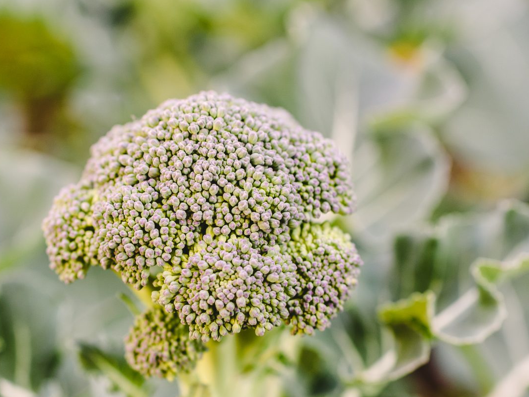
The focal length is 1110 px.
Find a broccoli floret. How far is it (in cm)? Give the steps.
Position in the image: (211, 223)
Opposite edges: (48, 218), (348, 236)
Apparent span = sqrt((348 - 48)^2 + (236 - 218)^2) = 301 px
Real span: about 8.8 cm
Distance from the camera = focal length * real span / apparent span = 1110 * 8.8 / 301 = 32.5 cm
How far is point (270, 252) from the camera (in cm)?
32.4
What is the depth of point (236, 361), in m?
0.36
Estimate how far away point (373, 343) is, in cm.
38.4
